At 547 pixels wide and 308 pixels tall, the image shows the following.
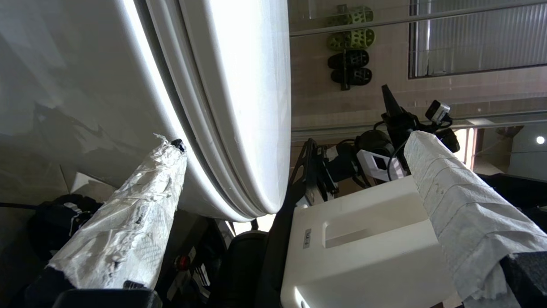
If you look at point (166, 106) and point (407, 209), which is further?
point (407, 209)

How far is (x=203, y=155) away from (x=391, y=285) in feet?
0.920

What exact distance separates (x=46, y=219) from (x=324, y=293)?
40.4cm

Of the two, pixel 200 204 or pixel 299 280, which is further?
pixel 299 280

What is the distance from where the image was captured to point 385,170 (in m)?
0.665

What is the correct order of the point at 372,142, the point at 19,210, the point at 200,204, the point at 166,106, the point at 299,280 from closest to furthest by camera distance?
the point at 166,106, the point at 200,204, the point at 299,280, the point at 19,210, the point at 372,142

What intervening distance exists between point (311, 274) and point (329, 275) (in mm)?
23

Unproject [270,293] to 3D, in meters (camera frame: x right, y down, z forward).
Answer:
(-0.004, 0.176, 0.359)

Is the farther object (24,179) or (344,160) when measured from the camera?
(344,160)

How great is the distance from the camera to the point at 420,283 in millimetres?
341

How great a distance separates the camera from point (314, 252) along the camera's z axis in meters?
0.379

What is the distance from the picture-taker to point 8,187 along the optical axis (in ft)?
1.462

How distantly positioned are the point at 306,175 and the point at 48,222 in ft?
1.443

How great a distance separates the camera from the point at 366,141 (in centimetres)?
69.2

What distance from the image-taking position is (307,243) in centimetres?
40.0

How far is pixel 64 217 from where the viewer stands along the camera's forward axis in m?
0.404

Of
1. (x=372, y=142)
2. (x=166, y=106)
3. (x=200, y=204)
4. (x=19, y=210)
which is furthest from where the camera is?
(x=372, y=142)

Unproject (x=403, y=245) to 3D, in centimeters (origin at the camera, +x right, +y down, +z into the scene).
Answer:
(14.9, 10.5, 32.9)

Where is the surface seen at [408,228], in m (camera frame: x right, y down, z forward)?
(0.163, 0.090, 0.347)

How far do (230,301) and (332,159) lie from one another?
0.413 meters

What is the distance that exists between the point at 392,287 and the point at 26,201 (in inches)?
22.61

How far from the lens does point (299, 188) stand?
1.832 ft

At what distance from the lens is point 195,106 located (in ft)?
0.599
